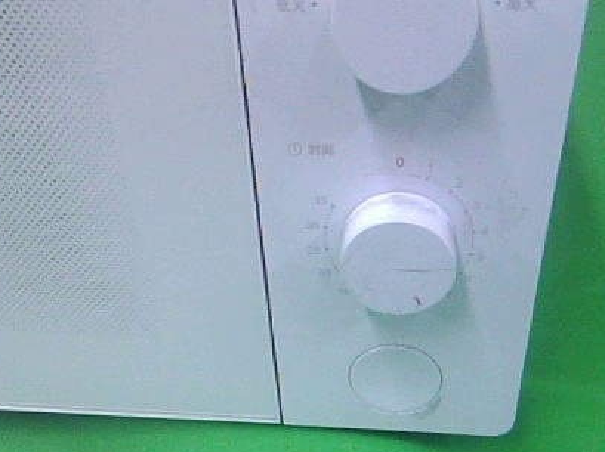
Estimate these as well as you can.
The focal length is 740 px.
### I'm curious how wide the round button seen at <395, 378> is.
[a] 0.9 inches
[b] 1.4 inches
[b] 1.4 inches

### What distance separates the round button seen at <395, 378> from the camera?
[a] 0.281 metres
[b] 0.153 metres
[a] 0.281 metres

